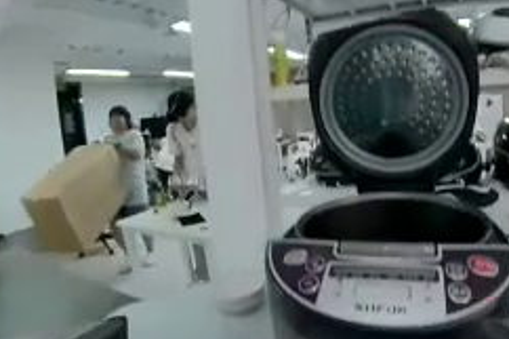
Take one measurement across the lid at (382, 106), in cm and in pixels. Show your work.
Physical span ≈ 26.1 cm
Edges: (316, 120), (477, 87)
Apparent span = √((477 − 316)² + (120 − 87)²) = 164 px
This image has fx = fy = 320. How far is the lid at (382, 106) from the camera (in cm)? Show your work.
Distance = focal length × physical span / apparent span = 320 × 26.1 / 164 = 50.9 cm
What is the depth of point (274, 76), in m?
1.24
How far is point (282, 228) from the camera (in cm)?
133.1
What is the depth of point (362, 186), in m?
0.53
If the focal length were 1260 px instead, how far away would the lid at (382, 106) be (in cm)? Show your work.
Distance = focal length × physical span / apparent span = 1260 × 26.1 / 164 = 200.5 cm
